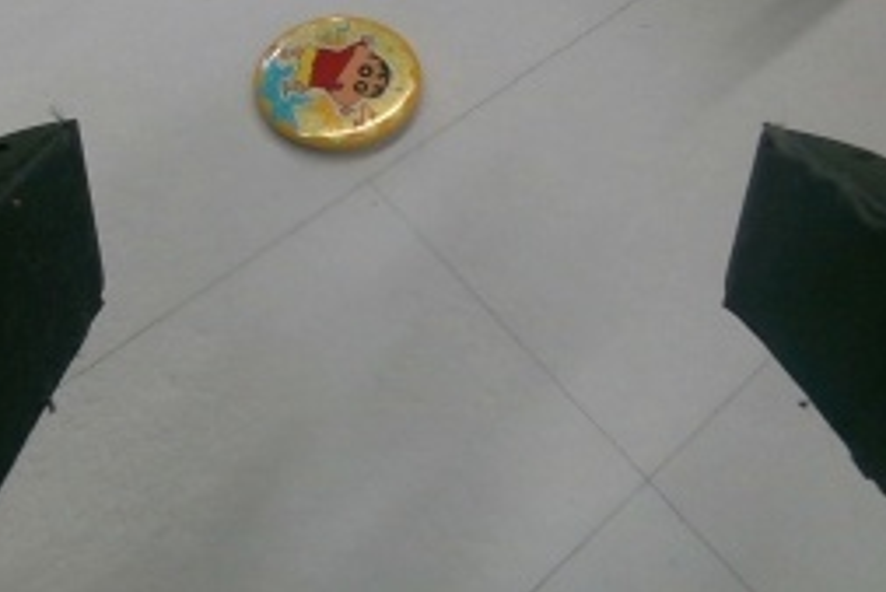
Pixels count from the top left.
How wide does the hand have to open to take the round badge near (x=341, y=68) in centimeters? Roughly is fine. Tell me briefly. About 4 cm.
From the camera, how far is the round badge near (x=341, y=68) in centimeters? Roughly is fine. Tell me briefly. It's roughly 20 cm from the lens.
